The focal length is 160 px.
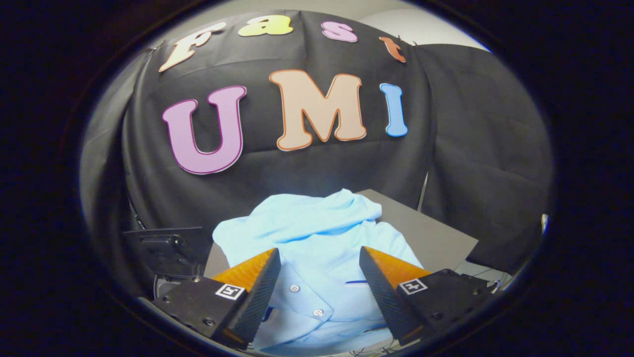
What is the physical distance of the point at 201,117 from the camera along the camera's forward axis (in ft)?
1.108

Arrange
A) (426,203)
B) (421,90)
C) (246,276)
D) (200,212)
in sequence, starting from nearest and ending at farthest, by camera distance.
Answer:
(246,276), (200,212), (421,90), (426,203)

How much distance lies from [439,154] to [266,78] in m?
1.003

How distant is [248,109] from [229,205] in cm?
34.5

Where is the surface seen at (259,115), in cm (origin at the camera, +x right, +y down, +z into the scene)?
(-17.5, -22.7, 39.8)

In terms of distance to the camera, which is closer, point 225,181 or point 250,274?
point 250,274

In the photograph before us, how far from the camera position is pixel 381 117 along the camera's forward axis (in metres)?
0.565

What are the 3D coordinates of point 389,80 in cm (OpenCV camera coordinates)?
(30.4, -53.6, 53.1)

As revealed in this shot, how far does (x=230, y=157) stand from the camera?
0.414 meters

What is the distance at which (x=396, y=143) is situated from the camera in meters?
0.636

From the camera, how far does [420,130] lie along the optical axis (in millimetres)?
683

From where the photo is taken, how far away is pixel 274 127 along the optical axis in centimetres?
42.8

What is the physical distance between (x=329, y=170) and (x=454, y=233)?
0.438 m

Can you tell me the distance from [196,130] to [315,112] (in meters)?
0.374

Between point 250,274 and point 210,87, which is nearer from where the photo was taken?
point 250,274

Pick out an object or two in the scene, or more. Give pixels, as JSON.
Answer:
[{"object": "grey table", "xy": [435, 238]}, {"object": "light blue shirt", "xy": [317, 232]}]

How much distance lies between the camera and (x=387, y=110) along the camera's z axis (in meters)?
0.569

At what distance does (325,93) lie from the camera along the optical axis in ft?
1.457
